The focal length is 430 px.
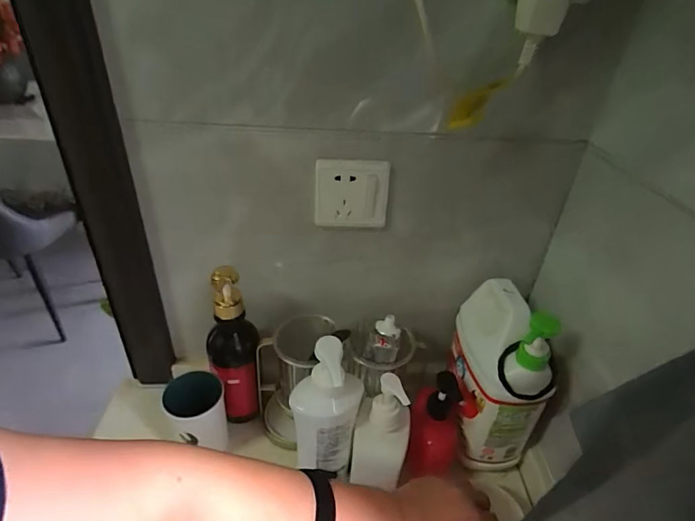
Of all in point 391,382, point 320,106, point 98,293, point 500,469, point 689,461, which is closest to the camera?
point 689,461

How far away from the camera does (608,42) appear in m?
0.405

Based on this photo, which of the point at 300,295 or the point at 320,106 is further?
the point at 300,295

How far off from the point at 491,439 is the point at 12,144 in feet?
5.563

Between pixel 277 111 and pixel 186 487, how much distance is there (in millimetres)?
403

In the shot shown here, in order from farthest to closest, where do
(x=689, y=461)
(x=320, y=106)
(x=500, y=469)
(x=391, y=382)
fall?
(x=500, y=469)
(x=320, y=106)
(x=391, y=382)
(x=689, y=461)

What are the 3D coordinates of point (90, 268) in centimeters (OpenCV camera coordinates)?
(-107.1, 3.5, 178.7)

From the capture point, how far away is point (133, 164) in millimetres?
476

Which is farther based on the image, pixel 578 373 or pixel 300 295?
pixel 300 295

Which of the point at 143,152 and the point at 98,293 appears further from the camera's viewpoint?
the point at 98,293

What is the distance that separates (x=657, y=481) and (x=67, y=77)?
57.5 cm

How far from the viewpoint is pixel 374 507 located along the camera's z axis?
0.386 meters

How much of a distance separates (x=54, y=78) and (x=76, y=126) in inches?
1.93

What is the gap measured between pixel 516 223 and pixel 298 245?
0.280m

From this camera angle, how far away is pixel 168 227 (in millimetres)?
527

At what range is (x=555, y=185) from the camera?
1.680 ft

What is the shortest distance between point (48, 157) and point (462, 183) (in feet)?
4.974

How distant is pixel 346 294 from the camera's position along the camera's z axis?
62.3 cm

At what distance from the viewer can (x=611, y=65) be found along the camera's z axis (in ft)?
1.372

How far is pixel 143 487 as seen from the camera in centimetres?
26.4

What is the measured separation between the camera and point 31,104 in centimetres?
167.7

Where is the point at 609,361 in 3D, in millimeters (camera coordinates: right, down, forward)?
(265, 102, 434)

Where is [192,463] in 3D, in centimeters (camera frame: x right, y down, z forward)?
(-10.7, 14.1, 29.7)
